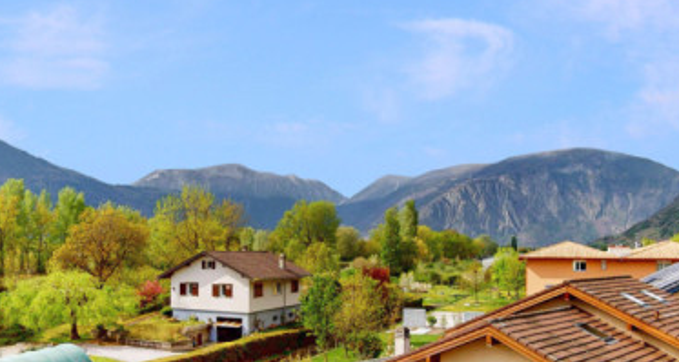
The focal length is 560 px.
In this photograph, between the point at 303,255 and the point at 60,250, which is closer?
the point at 60,250

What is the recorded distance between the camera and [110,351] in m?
34.1

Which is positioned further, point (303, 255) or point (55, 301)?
point (303, 255)

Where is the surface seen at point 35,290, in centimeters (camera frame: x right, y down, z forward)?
(-2159, 767, 3574)

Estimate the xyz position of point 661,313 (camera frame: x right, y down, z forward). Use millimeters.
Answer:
(10039, 4420, 19672)

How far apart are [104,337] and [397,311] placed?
23.0 meters

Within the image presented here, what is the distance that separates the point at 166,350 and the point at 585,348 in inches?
1088

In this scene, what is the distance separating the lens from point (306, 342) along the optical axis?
142 feet

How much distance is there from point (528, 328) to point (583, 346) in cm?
152

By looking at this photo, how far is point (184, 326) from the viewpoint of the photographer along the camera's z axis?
139ft

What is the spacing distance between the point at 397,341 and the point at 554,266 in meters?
36.3

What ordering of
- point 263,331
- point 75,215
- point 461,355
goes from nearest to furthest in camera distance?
1. point 461,355
2. point 263,331
3. point 75,215

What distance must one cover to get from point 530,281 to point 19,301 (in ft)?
145

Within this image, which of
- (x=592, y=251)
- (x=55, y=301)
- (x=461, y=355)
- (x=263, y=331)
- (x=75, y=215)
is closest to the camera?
(x=461, y=355)

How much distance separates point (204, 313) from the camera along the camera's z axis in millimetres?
44475

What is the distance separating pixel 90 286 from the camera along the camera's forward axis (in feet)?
122

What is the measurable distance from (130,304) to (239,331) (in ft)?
30.9

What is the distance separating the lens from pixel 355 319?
31.9m

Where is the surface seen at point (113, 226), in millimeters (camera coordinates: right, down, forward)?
(-21200, 4214, 49104)

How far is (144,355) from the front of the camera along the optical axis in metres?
33.3

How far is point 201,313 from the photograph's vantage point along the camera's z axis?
44624 mm

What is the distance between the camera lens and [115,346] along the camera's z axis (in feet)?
119
